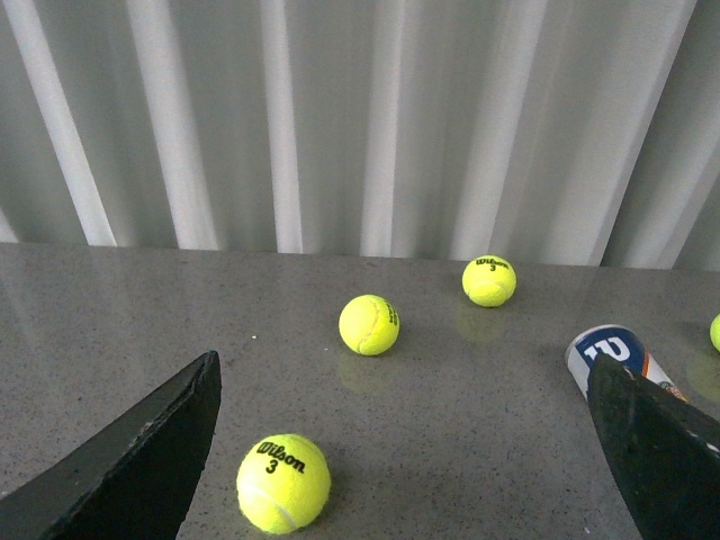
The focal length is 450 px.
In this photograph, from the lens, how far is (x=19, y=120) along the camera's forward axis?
623mm

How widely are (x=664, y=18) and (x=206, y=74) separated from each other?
1.841 feet

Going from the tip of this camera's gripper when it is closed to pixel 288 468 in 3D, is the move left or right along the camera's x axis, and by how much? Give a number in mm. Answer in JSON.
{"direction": "left", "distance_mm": 58}

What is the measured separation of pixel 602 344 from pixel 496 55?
380 mm

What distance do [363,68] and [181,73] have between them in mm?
231

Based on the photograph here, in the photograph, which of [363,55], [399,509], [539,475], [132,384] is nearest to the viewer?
[399,509]

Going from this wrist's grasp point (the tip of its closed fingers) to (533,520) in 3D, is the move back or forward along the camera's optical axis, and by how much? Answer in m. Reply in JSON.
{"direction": "forward", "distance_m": 0.250}

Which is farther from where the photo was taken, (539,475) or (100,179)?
(100,179)

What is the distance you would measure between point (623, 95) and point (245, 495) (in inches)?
24.85

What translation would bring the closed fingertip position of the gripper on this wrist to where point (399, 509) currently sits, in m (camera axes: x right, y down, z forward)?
(0.023, 0.163, 0.252)

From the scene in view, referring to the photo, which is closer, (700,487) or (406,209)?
(700,487)

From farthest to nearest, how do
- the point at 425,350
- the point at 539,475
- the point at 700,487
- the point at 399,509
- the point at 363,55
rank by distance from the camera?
the point at 363,55, the point at 425,350, the point at 539,475, the point at 399,509, the point at 700,487

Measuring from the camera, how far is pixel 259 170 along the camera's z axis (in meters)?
0.662

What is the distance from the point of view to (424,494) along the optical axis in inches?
14.43

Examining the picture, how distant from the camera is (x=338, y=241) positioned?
2.383ft

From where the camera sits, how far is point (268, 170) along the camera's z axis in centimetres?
65.7

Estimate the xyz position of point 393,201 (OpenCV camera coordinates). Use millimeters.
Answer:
(50, -109, 659)

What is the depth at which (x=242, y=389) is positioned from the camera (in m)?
0.455

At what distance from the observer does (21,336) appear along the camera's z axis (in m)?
0.509

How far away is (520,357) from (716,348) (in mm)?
258

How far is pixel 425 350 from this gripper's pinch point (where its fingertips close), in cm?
43.3

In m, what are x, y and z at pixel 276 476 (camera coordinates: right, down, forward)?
(-0.057, 0.138, 0.309)

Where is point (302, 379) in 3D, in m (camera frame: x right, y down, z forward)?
(-0.060, 0.108, 0.471)

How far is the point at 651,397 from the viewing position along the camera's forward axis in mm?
82

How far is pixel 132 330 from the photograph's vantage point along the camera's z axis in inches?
20.76

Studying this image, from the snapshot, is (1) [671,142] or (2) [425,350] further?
(1) [671,142]

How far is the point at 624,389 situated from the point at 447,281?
582 millimetres
